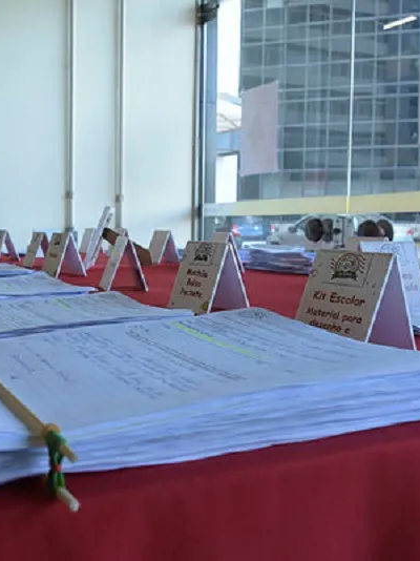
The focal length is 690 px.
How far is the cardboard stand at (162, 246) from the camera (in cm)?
250.0
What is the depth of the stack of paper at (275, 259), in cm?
222.8
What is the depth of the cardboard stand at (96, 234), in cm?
231.8
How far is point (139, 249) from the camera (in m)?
2.215
